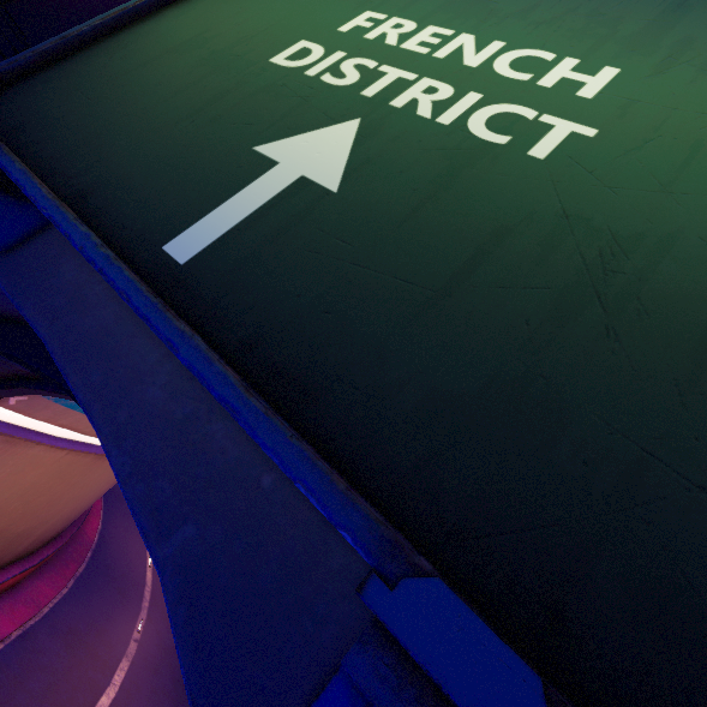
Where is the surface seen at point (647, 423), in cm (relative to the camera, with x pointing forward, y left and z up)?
(155, -118, -28)

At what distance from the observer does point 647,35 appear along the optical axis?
9.59 feet

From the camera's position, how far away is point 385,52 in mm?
3340

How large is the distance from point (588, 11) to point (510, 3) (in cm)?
70

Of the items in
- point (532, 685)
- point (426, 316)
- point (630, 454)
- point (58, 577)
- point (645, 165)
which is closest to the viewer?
point (532, 685)

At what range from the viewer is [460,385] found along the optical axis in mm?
1728

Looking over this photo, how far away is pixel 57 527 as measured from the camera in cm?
1803

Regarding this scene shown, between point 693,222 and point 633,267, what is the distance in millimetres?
468

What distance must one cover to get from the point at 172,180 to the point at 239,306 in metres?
1.41

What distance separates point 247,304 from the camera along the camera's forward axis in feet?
6.97

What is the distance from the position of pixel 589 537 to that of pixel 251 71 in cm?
428

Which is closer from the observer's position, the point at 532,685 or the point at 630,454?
the point at 532,685

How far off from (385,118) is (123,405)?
2.82 meters

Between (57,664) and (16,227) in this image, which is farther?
(57,664)

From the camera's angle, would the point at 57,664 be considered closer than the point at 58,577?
Yes

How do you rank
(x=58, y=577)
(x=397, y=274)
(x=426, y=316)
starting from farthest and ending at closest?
(x=58, y=577), (x=397, y=274), (x=426, y=316)

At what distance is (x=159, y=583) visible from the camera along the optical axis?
28.1 m

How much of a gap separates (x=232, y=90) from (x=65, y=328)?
248 centimetres

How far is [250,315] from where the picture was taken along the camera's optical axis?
2.09 m

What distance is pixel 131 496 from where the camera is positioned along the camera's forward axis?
237cm

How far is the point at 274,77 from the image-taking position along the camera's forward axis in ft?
11.1

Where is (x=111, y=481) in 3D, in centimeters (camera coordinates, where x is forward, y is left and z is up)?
(1919, 1196, -631)

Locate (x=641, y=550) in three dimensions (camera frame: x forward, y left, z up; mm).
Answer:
(1346, -1001, -682)
